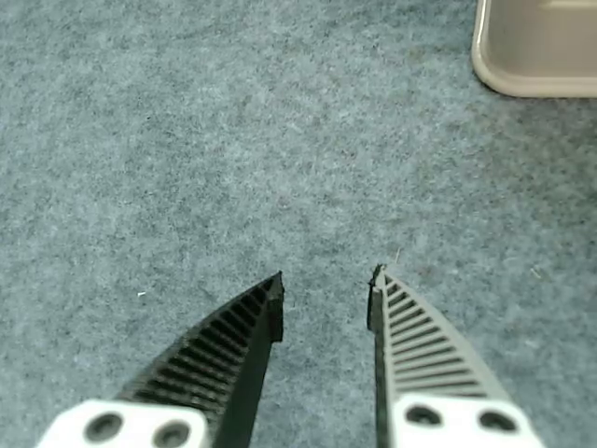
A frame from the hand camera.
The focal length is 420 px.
1. Using depth, how far is the spot at pixel <412, 403> from the spot at pixel <497, 368>?
approximately 0.07 m
2. Is the spot at pixel <500, 363> farther from the camera than the spot at pixel <33, 98>, or is it the other way around?
the spot at pixel <33, 98>
3. How far is the basket near <536, 56> from where the picture was taken?
approximately 0.13 m
4. depth from camera for the spot at pixel <412, 403>
approximately 0.07 m
